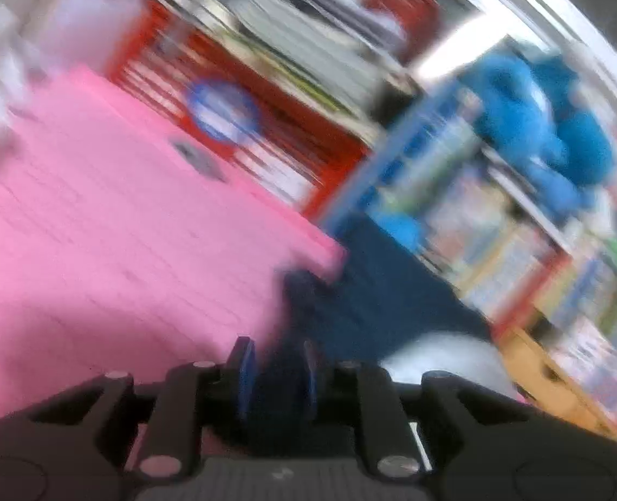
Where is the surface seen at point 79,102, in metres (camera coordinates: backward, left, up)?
(-0.364, 0.242, 0.160)

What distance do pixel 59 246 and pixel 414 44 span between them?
0.481 metres

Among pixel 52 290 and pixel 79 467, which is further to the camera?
pixel 52 290

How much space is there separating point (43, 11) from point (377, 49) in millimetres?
378

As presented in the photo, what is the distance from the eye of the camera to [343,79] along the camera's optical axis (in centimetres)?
42.3

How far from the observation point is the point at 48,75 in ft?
1.193

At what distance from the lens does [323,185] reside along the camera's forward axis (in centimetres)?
51.0

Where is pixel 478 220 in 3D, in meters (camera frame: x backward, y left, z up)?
(-0.564, -0.252, 0.045)

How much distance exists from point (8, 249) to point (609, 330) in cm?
87.0

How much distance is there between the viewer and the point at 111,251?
0.226 meters

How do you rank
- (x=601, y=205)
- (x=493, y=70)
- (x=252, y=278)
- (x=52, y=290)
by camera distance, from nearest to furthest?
(x=52, y=290) → (x=252, y=278) → (x=493, y=70) → (x=601, y=205)

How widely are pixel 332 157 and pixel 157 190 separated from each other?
9.39 inches

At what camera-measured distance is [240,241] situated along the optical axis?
0.366 metres

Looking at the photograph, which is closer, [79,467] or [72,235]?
[79,467]

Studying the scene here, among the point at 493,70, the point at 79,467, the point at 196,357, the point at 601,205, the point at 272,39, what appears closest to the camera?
the point at 79,467

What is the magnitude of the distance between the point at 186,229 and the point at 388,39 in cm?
31.5

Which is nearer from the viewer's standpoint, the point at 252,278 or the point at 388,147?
the point at 252,278

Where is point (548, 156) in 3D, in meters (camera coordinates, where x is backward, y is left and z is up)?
(-0.528, -0.367, 0.142)

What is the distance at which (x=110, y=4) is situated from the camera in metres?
0.382

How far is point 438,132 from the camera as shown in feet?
1.638

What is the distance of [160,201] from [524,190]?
0.501 metres

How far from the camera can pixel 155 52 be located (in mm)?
466

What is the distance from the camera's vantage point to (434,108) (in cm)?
48.5
